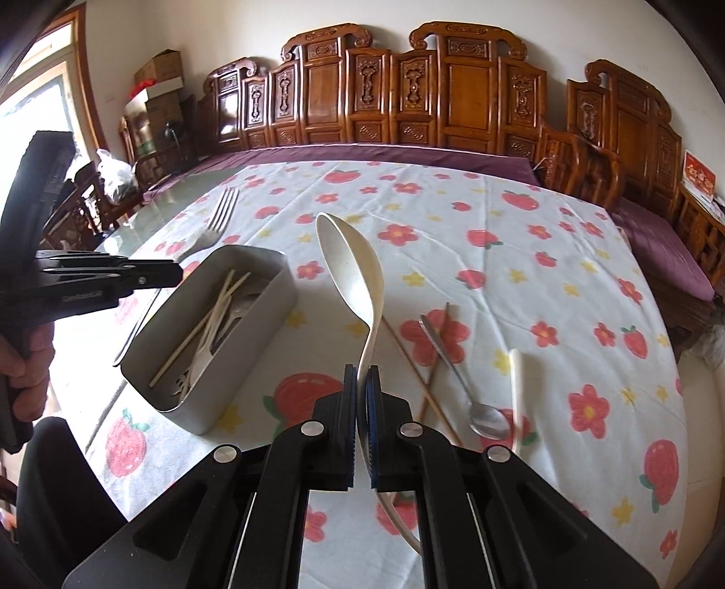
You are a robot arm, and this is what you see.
Q: If I'm looking through this camera, how far away is pixel (197, 455) (millimetres)? Reply in plain English.
A: It's 196 millimeters away.
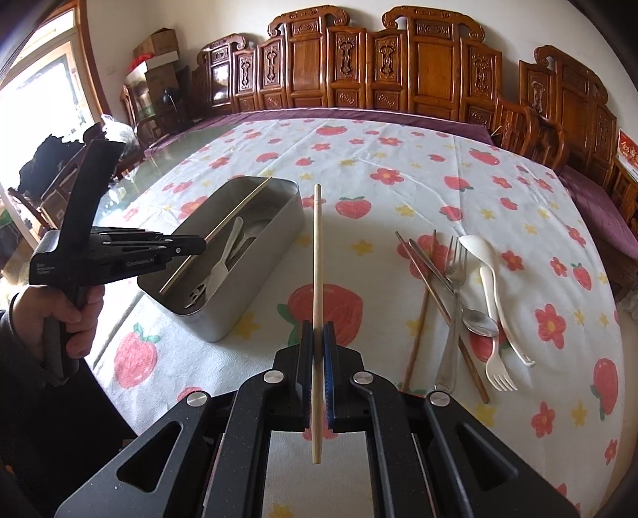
Q: If I'm looking through this camera, how far away is pixel (469, 394) (millimetres)? Reply in plain English.
A: It's 160 millimeters away.
